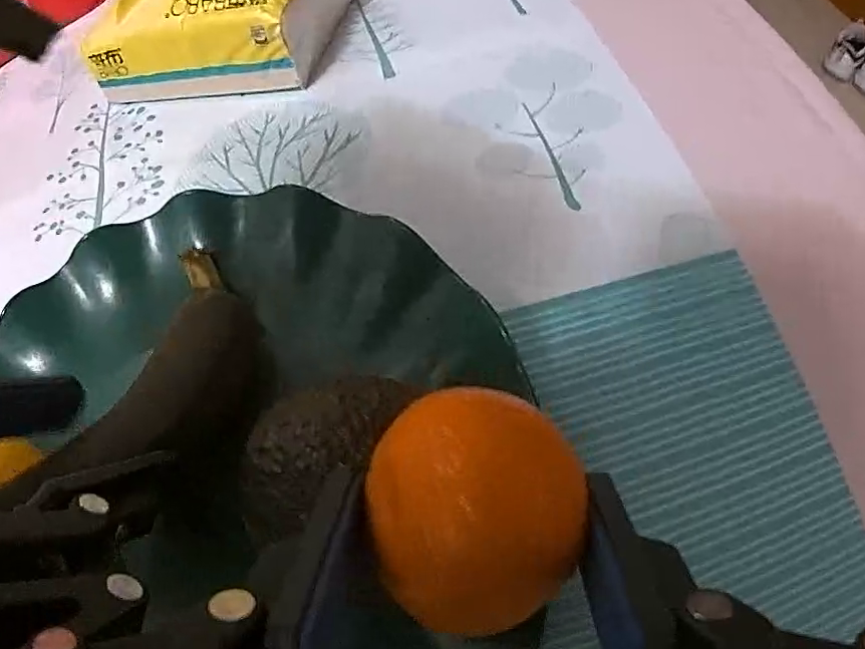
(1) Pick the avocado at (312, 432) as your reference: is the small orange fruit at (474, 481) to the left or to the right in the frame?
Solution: right
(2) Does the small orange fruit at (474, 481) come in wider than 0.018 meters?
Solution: Yes.
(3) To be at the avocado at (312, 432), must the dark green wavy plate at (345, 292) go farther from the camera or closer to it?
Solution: closer
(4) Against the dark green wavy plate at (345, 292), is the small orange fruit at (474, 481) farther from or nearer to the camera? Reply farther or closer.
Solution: closer
